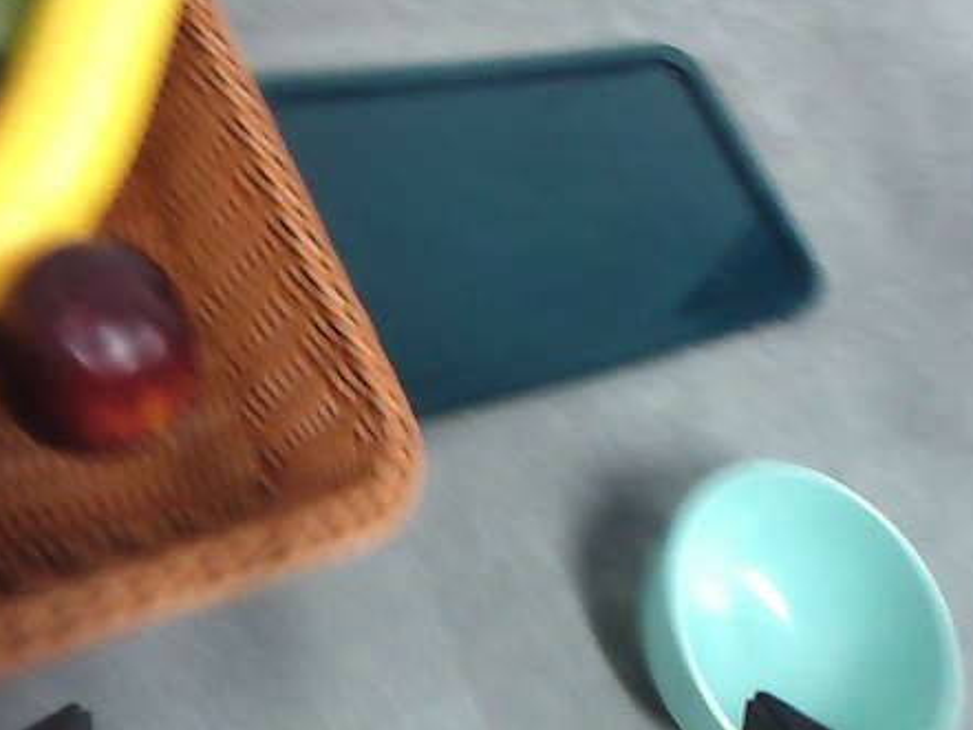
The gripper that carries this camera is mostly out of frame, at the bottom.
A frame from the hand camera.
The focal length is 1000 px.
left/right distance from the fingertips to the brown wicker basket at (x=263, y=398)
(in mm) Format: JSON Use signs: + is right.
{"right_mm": -57}
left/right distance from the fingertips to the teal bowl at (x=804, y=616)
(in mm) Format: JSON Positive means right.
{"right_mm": 158}
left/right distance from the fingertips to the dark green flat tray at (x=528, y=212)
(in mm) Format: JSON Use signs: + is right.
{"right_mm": 47}
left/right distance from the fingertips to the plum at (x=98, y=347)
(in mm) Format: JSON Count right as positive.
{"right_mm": -94}
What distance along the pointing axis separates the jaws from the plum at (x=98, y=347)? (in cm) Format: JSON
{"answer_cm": 17.8}
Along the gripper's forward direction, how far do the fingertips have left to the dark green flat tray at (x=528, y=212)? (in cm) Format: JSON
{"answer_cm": 36.4}
